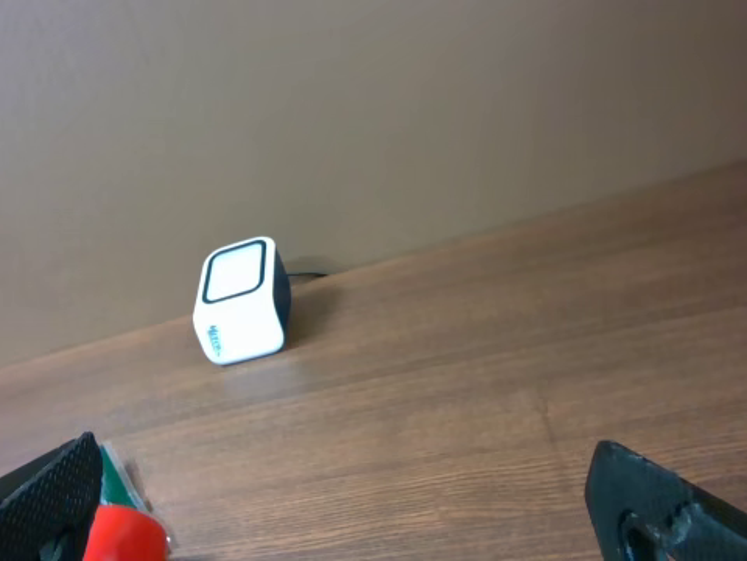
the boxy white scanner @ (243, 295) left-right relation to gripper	Left.
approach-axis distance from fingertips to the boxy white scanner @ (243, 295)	38.3 cm.
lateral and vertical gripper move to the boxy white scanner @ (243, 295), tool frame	Left 10.4 cm / down 15.5 cm.
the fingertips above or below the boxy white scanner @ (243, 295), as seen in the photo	Below.
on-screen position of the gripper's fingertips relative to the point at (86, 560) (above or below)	Above.
